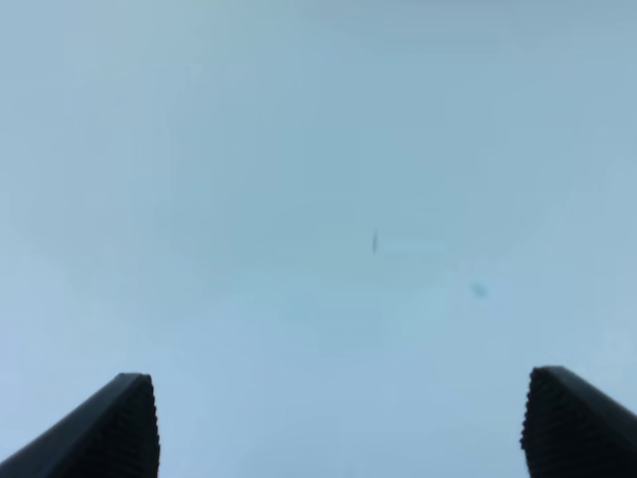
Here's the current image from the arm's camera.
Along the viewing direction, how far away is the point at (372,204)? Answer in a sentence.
It's 342 mm away.
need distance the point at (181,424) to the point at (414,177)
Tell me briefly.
~193 mm
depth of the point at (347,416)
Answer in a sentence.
I'd say 350 mm.
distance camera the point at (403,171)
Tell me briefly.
Approximately 342 mm.
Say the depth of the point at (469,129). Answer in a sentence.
I'd say 343 mm.
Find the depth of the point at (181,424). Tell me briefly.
Depth: 347 mm.
